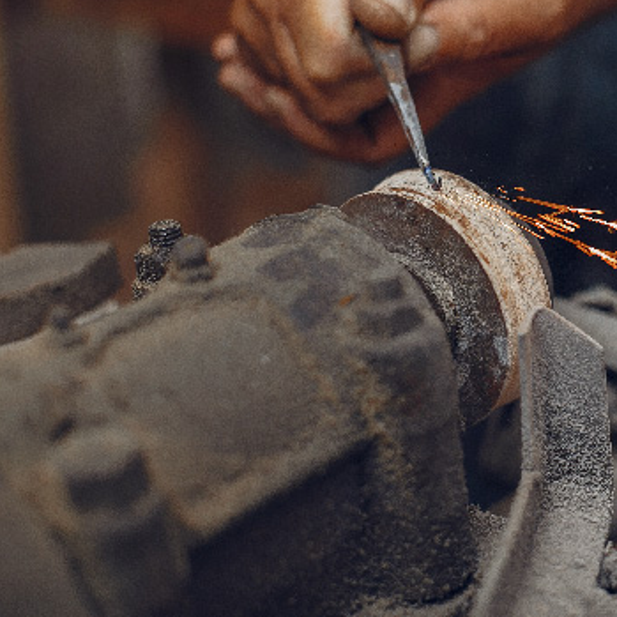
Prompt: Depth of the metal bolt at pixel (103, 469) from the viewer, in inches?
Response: 19.2 in.

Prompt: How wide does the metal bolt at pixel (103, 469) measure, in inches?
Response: 1.2 in.

